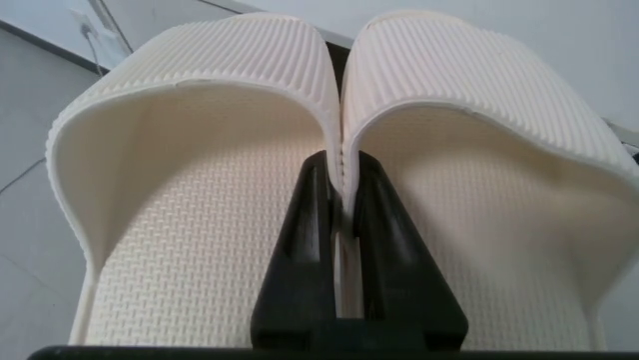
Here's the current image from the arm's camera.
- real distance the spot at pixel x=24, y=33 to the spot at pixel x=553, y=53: 118.8 cm.
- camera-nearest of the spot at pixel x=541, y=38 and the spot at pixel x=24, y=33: The spot at pixel x=541, y=38.
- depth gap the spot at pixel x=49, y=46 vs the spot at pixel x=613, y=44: 53.8 cm.
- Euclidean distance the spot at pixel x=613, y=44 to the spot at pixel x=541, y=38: 5.9 cm.
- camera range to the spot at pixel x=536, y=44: 33.5 cm.
